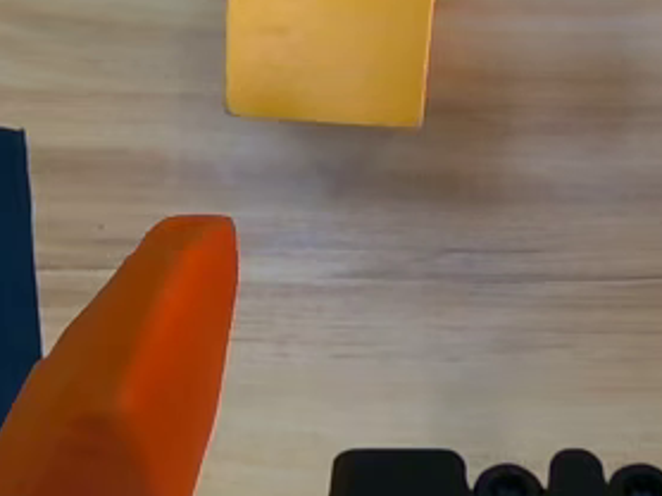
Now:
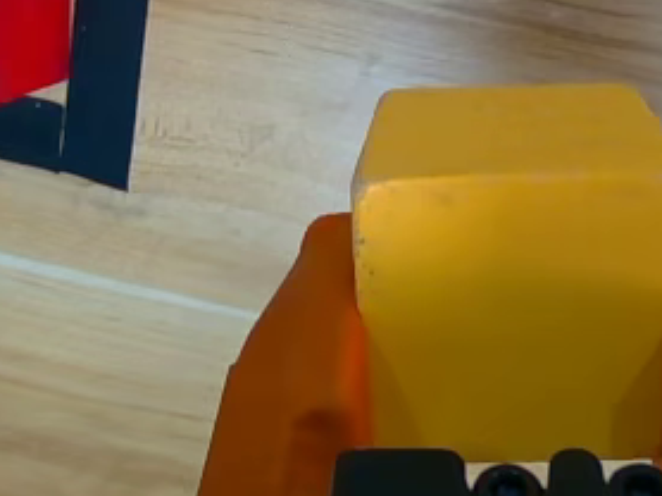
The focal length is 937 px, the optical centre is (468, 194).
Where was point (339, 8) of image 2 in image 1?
[242, 296]
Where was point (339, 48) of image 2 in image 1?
[250, 335]
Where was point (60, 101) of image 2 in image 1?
out of view
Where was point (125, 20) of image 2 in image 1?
[17, 348]
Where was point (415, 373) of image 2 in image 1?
out of view
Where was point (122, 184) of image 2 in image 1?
out of view
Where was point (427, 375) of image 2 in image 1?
out of view
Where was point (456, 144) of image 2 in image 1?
out of view
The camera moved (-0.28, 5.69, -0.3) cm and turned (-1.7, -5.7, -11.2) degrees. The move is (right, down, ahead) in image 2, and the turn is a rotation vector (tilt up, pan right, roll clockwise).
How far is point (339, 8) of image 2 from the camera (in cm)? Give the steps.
In image 1: (242, 296)
Lens distortion: small
Without the rotation = (242, 296) rotated by (1.7, 5.7, 11.2) degrees = (326, 231)
Parallax in y = 231 − 8 = 223 px
Pixels from centre = 231 − 194 = 37 px
Depth = (focal length × move down − pixels from centre × move ahead) / parallax = (937 × 5.69 − 37 × (-0.3)) / 223 = (5331.53 − (-11.1)) / 223 = 5342.63 / 223 = 24.0 cm
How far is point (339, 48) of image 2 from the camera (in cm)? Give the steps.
In image 1: (250, 335)
Lens distortion: small
Without the rotation = (250, 335) rotated by (1.7, 5.7, 11.2) degrees = (326, 269)
Parallax in y = 269 − 48 = 221 px
Pixels from centre = 269 − 194 = 75 px
Depth = (focal length × move down − pixels from centre × move ahead) / parallax = (937 × 5.69 − 75 × (-0.3)) / 221 = (5331.53 − (-22.5)) / 221 = 5354.03 / 221 = 24.2 cm
